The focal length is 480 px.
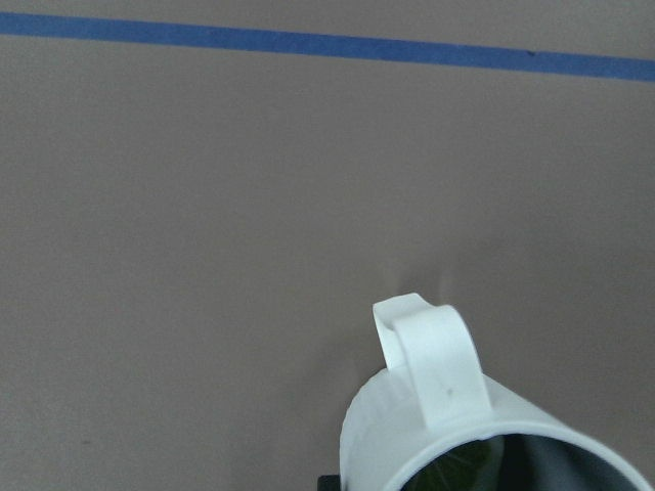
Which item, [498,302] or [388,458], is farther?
[498,302]

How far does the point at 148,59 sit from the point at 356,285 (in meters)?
0.14

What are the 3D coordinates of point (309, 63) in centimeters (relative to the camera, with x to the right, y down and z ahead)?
(-0.8, -8.2, 21.3)

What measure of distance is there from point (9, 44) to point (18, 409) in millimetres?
163

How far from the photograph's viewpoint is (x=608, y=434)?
208mm

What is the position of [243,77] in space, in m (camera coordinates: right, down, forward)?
(-0.038, -0.076, 0.212)

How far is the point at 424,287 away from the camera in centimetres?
21.0

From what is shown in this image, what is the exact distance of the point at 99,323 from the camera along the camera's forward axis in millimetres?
209

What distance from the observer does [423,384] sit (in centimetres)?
15.2

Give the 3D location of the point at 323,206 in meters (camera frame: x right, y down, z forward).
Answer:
(-0.002, -0.019, 0.211)

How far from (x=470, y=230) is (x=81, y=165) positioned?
0.573 ft

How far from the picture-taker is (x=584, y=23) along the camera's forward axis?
0.21 meters

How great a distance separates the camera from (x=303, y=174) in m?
0.21

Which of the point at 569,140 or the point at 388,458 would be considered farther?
the point at 569,140

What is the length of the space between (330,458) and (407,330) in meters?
0.09

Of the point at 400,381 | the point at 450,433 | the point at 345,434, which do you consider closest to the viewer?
the point at 450,433

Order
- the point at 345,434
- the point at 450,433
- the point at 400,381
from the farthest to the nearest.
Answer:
1. the point at 345,434
2. the point at 400,381
3. the point at 450,433

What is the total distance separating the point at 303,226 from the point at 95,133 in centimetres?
10.1

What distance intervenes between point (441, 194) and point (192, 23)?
135 millimetres

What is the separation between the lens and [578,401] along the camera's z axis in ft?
0.69

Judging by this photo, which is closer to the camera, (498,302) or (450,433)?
(450,433)

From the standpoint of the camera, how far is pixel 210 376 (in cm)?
20.8

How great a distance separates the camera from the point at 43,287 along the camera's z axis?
209 mm
